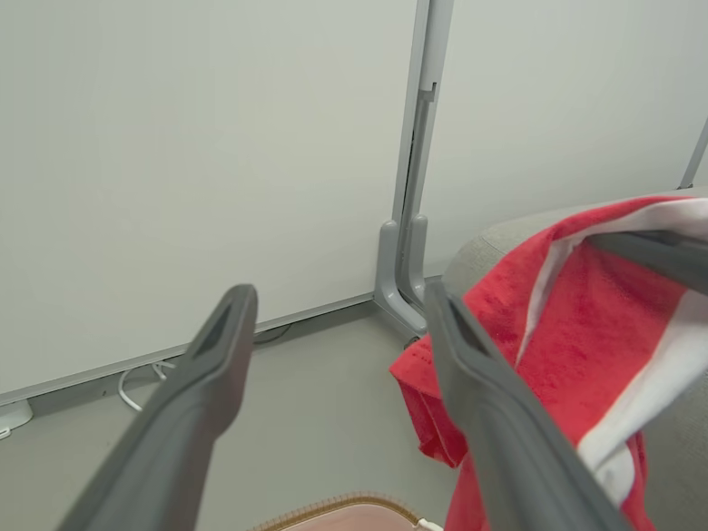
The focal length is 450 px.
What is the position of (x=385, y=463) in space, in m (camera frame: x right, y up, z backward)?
(0.049, -0.307, -0.685)

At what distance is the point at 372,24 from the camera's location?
2.297ft

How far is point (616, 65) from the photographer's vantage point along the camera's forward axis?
101.5cm

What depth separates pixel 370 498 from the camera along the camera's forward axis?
45.8cm

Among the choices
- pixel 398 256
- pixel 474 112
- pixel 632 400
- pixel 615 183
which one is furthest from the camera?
pixel 615 183

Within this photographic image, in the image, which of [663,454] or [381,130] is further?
[381,130]

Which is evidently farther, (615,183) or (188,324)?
(615,183)

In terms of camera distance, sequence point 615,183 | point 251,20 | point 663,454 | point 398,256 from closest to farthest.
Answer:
point 663,454 < point 251,20 < point 398,256 < point 615,183

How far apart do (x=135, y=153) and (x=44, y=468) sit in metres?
0.48

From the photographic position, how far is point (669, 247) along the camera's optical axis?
0.14m

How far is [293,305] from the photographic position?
872mm

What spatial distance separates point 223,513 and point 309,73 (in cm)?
65.1

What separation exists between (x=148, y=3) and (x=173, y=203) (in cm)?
26.5

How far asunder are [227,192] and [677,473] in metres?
0.65

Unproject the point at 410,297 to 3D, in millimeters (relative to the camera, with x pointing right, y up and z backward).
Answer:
(129, -71, -1001)

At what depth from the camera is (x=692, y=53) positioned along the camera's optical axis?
1127 millimetres

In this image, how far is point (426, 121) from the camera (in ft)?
2.74

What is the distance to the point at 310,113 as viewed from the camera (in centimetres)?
71.4

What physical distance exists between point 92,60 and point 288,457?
611mm

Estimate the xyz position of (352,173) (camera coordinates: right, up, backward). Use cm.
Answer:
(-0.2, 16.7, -80.6)

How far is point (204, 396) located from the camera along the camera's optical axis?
76mm

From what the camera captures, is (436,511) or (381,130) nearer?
(436,511)

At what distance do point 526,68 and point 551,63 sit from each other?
0.07 m
